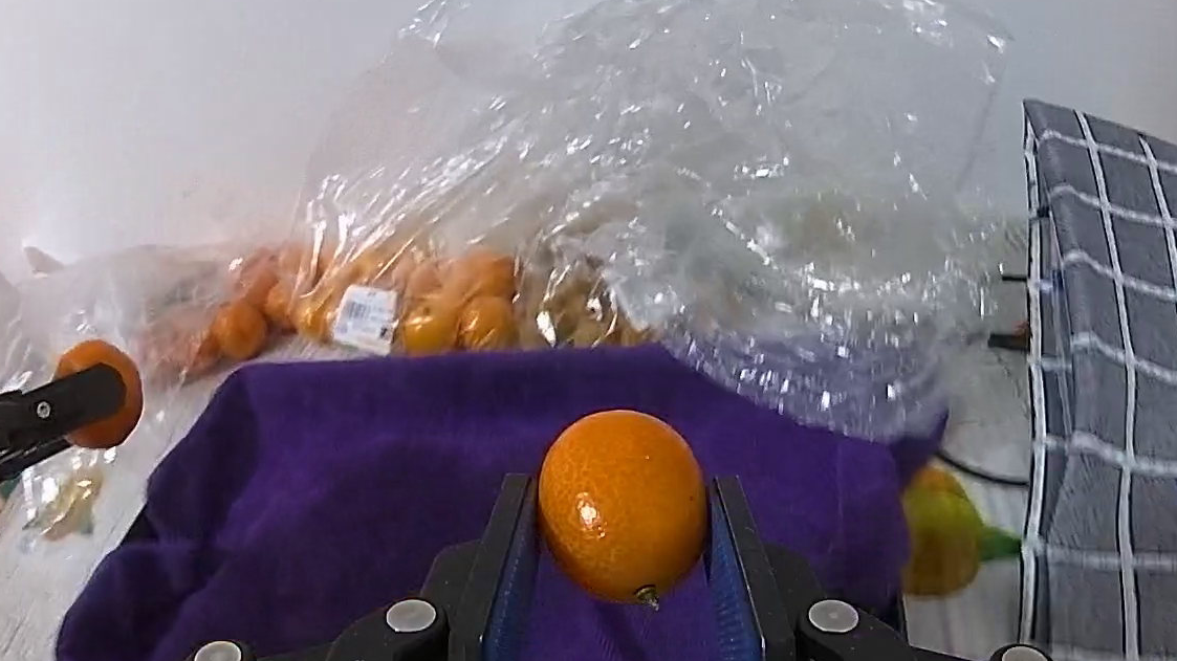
* **width (the orange at (x=623, y=503)):** 29 mm
* **the orange at (x=623, y=503) observed depth:** 103 mm
